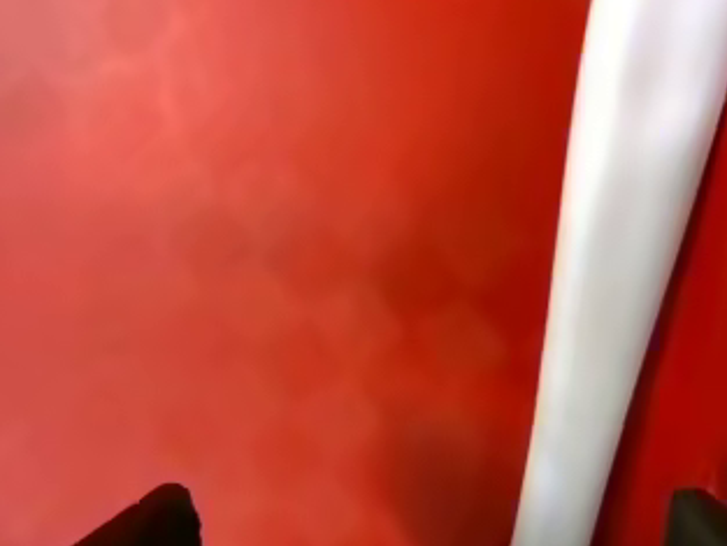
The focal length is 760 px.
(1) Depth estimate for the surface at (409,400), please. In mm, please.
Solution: From where the picture was taken, the surface at (409,400) is about 130 mm away.
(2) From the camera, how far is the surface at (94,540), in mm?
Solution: The surface at (94,540) has a depth from the camera of 79 mm.
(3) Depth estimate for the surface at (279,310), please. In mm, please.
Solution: The surface at (279,310) is at a depth of 132 mm.
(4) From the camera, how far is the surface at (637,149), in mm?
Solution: Measured from the camera, the surface at (637,149) is 107 mm away.
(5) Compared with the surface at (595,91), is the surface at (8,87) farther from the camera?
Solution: yes
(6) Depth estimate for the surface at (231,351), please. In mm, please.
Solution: In this image, the depth of the surface at (231,351) is roughly 135 mm.
